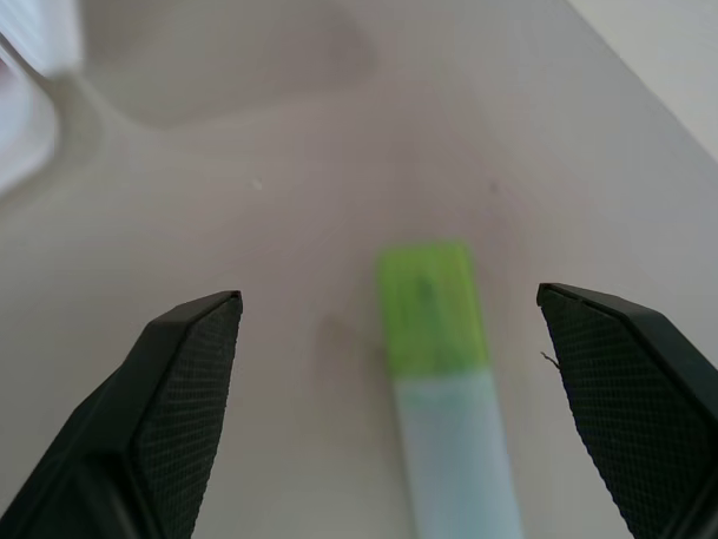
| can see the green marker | Yes |
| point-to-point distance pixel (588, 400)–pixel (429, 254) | 54 millimeters |
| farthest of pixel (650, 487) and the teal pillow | Not in view |
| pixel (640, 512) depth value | 71 millimeters |
